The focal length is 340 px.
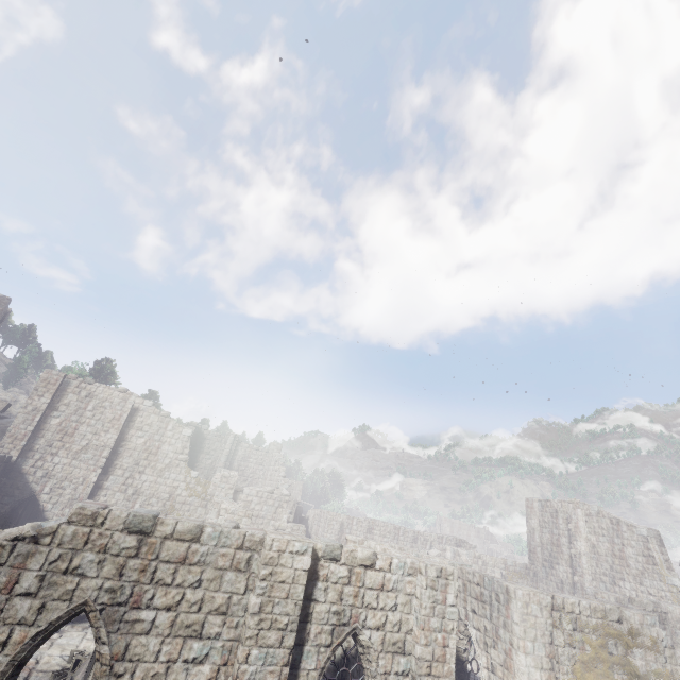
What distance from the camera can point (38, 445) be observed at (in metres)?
23.5

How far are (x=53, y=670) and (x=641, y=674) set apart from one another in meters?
20.3

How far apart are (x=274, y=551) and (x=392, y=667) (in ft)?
15.7

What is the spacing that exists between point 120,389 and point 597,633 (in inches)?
1201

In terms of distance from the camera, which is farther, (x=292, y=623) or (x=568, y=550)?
(x=568, y=550)

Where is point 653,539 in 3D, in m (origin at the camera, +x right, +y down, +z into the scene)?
(23.42, 14.86, 25.36)

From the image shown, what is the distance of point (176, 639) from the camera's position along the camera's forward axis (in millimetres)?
7984

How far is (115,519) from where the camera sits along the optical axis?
8.28m

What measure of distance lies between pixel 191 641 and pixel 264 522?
20.7 m

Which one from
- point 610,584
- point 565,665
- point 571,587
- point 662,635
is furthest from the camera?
point 571,587

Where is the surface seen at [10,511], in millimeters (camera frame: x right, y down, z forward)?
(-21301, 11079, 21953)

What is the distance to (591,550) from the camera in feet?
94.0

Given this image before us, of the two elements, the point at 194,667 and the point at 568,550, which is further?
the point at 568,550

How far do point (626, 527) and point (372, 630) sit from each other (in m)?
28.4

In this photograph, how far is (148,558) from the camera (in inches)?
326

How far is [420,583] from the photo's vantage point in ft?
34.0

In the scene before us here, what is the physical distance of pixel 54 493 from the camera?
2298 centimetres

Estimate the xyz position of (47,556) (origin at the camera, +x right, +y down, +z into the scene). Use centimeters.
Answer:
(-654, 483, 760)

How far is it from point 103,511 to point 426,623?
9.35m

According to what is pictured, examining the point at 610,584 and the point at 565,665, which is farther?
the point at 610,584

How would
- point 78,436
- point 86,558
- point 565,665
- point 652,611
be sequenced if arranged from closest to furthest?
point 86,558, point 565,665, point 652,611, point 78,436

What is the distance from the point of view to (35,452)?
23344 mm

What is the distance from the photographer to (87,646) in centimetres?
1413
